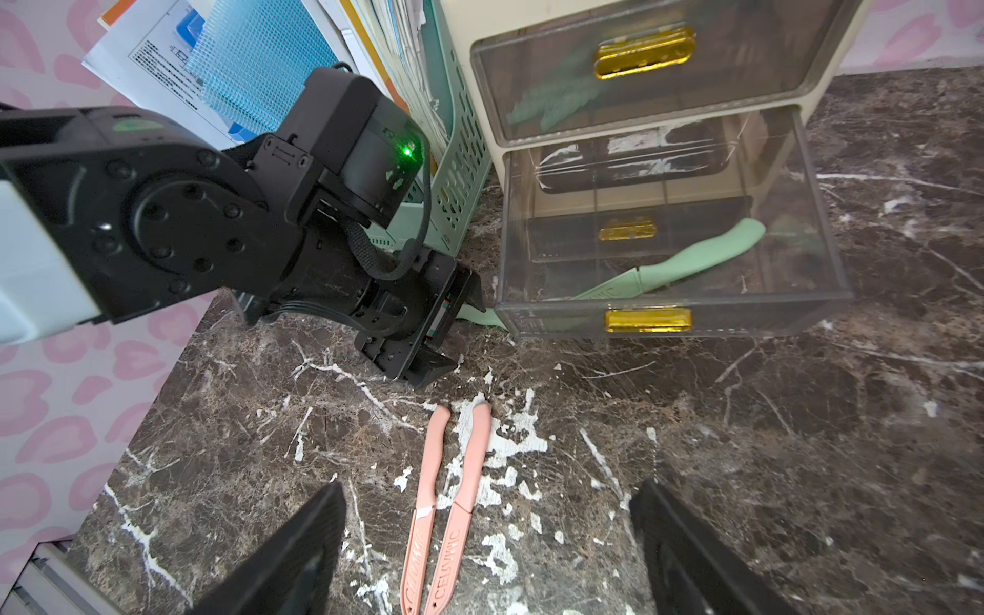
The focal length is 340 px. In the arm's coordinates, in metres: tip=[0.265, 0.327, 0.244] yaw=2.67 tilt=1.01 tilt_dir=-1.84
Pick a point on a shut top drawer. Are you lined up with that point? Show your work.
Shut top drawer: pixel (553, 102)
Going straight down, the gripper lands at: (573, 514)
Error right in the picture ≈ 0.031 m (measured in the arm's xy plane; from this camera angle, the point appears left of the landing spot)
Error up in the picture ≈ 0.213 m
Picture right, in the arm's axes = (cos(yaw), sin(yaw)) = (cos(2.67), sin(2.67)) = (-0.891, 0.454)
Picture up, in the arm's axes = (-sin(yaw), cos(yaw)) = (-0.454, -0.891)
Move = error right × picture right + error up × picture up = 0.031 × (-0.891, 0.454) + 0.213 × (-0.454, -0.891) = (-0.124, -0.176) m
Target = tip + move = (0.265, 0.327) + (-0.124, -0.176) = (0.141, 0.151) m
Length of the move = √((-0.124)² + (-0.176)²) = 0.215 m
Lined up (within 0.02 m)? 0.215 ≥ 0.02, so no
